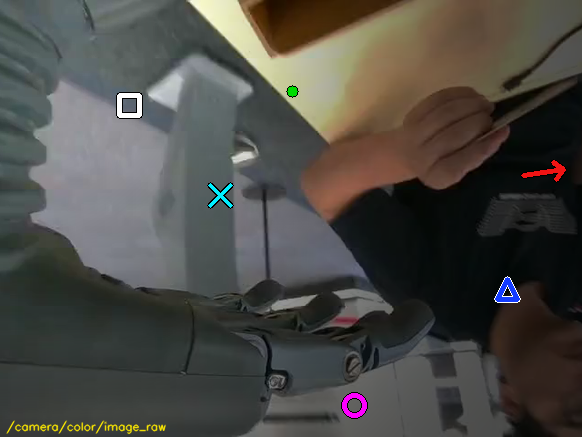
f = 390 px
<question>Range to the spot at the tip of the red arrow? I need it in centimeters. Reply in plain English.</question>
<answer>The spot at the tip of the red arrow appears at a camera distance of 73 centimeters.</answer>
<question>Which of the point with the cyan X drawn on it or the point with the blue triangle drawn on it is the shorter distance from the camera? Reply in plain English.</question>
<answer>Of the two, the point with the cyan X drawn on it and the point with the blue triangle drawn on it, the one nearest the camera is the point with the blue triangle drawn on it.</answer>
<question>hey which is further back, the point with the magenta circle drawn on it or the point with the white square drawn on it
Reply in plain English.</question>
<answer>When the point with the magenta circle drawn on it and the point with the white square drawn on it are compared by camera distance, the farther is the point with the magenta circle drawn on it.</answer>
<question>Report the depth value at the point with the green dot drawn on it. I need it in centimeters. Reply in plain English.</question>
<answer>From the lens, the point with the green dot drawn on it is about 46 centimeters away.</answer>
